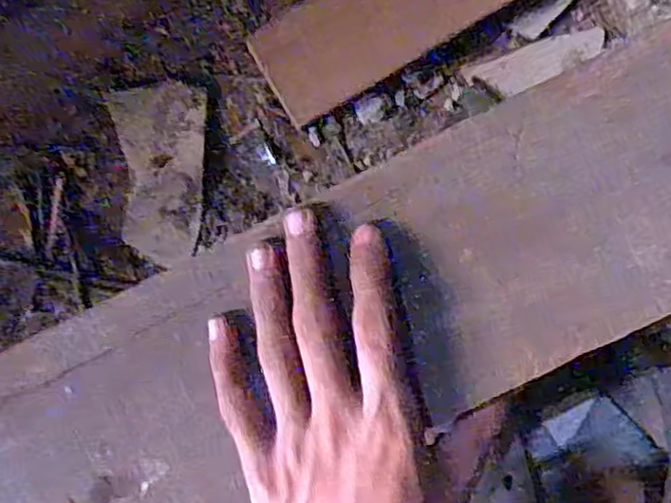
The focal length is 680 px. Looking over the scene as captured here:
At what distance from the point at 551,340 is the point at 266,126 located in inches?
8.25

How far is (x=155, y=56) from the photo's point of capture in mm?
399

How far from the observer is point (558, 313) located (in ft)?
0.96

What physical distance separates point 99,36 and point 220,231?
13.1 centimetres

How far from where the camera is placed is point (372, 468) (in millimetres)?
270

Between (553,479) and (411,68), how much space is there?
26.5 centimetres

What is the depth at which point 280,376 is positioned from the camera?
283mm

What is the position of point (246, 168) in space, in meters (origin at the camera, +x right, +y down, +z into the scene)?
(-0.054, -0.050, 0.412)

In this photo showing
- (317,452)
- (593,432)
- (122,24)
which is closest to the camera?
(317,452)

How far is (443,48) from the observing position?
0.40 m

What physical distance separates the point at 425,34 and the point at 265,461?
0.843 ft

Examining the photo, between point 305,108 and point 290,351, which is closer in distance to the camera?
point 290,351

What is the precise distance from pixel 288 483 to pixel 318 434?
2.4cm

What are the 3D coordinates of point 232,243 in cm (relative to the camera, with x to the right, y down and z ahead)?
(-6.2, -0.5, 41.0)

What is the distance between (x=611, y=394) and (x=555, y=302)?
18.4 cm

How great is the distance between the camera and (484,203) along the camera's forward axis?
0.29 meters

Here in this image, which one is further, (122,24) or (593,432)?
(593,432)

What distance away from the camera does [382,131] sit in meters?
0.40

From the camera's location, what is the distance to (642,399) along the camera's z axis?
17.35 inches

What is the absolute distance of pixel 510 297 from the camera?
29.2cm

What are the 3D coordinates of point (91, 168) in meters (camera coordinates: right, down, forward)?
(-0.144, -0.049, 0.405)

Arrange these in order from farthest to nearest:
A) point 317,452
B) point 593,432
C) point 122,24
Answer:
point 593,432
point 122,24
point 317,452

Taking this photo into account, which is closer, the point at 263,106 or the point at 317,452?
the point at 317,452
